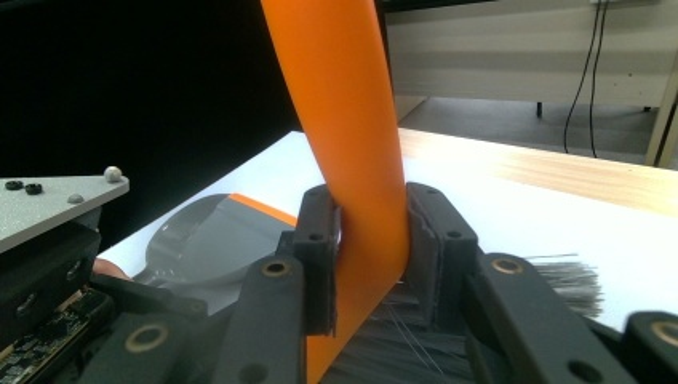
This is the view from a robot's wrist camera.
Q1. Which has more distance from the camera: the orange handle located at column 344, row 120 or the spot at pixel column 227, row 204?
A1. the spot at pixel column 227, row 204

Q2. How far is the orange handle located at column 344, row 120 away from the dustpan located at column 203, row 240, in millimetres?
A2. approx. 380 mm

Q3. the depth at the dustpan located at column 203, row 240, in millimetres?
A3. approx. 418 mm

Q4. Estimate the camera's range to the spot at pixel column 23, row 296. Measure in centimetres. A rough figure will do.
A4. approx. 12 cm

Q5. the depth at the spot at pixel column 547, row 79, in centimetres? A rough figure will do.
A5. approx. 124 cm

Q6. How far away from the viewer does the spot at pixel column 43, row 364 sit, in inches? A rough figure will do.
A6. approx. 5 in

